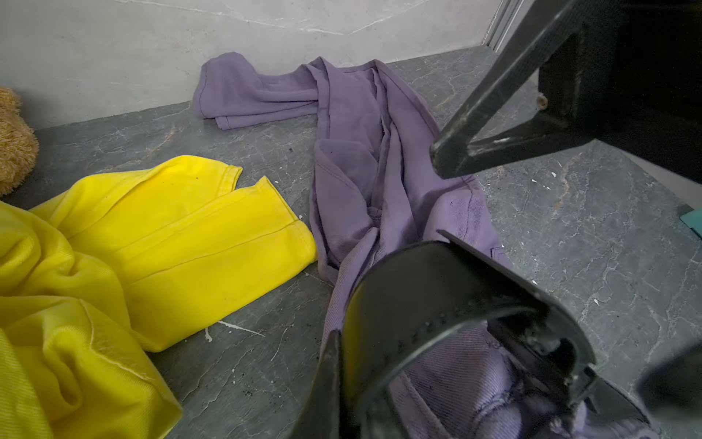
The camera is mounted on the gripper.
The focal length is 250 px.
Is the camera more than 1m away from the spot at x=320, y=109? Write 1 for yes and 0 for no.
0
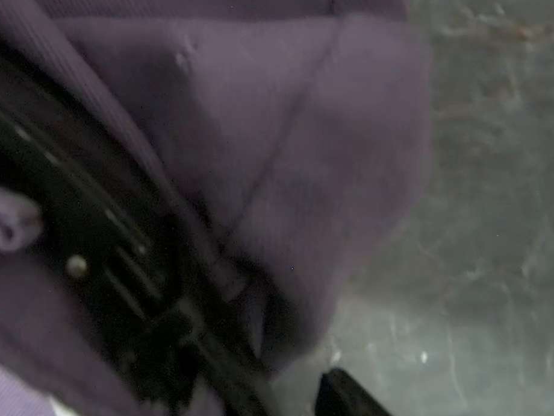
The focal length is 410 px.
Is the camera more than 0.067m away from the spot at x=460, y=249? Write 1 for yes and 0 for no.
1
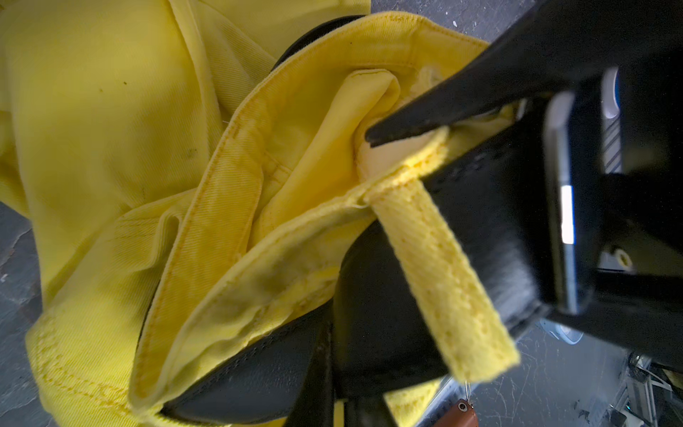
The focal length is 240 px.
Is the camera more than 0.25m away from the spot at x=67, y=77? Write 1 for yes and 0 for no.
0
